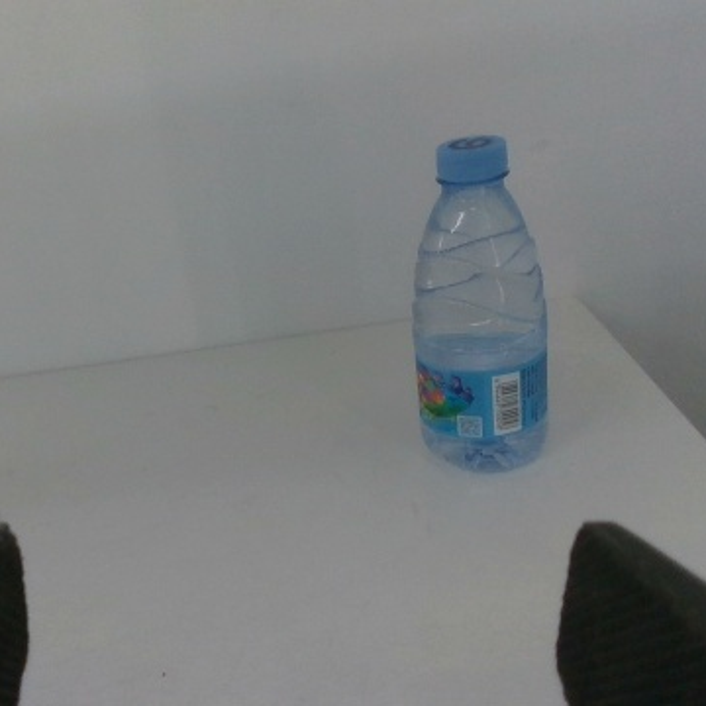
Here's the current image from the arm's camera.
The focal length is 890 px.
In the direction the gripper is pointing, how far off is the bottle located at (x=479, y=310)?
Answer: About 29.5 centimeters.
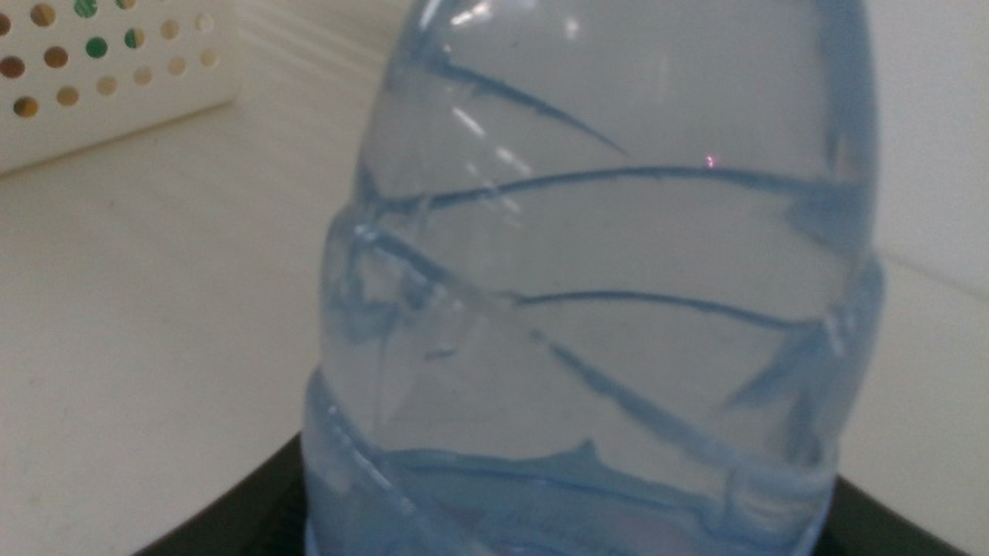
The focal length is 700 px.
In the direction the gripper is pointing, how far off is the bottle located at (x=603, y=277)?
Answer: About 15.0 centimeters.
